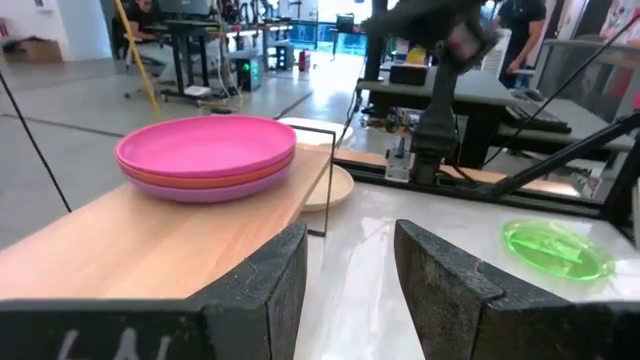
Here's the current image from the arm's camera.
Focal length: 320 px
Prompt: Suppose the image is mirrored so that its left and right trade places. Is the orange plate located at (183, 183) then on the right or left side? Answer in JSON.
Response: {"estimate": "right"}

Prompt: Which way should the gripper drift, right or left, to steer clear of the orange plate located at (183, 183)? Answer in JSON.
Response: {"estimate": "right"}

